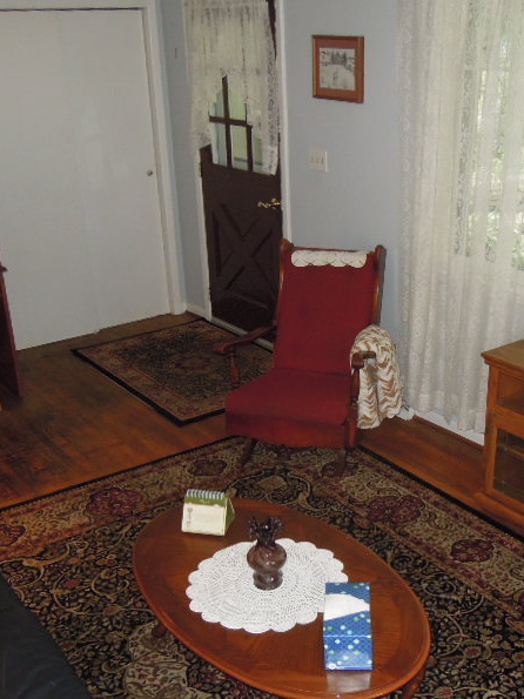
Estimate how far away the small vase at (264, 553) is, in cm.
247.0
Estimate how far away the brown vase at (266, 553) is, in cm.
247.0
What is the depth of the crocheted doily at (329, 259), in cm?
366.1
